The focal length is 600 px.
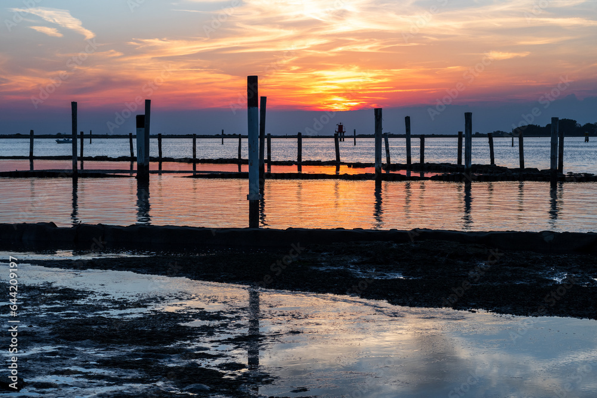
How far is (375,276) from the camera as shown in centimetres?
731

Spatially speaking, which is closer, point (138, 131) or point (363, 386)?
point (363, 386)

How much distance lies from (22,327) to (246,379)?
7.27 ft

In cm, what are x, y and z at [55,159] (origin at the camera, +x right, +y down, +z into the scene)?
(-2335, -384, 5766)

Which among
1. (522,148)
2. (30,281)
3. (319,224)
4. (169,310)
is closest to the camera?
(169,310)

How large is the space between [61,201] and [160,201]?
2991 mm

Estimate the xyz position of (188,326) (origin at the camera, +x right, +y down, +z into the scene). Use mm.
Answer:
(-923, 1065, 5031)

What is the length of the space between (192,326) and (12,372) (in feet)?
5.06

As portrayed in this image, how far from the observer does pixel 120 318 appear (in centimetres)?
521

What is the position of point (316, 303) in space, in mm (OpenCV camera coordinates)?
(181, 1037, 5961)

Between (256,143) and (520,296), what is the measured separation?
19.5 feet

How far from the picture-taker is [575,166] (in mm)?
50000

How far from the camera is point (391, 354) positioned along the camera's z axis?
14.2ft

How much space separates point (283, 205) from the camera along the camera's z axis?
58.8 feet

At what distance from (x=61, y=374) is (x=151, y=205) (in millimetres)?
14249

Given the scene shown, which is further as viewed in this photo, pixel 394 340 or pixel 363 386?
pixel 394 340

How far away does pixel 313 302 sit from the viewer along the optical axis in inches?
235

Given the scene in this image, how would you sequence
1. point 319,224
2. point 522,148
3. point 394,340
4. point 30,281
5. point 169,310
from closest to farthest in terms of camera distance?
point 394,340, point 169,310, point 30,281, point 319,224, point 522,148

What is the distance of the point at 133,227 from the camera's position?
33.8ft

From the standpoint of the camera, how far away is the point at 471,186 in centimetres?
2667

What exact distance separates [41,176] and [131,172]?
6.60 m

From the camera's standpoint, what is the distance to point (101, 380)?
3.73 m

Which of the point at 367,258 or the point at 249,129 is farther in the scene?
the point at 249,129
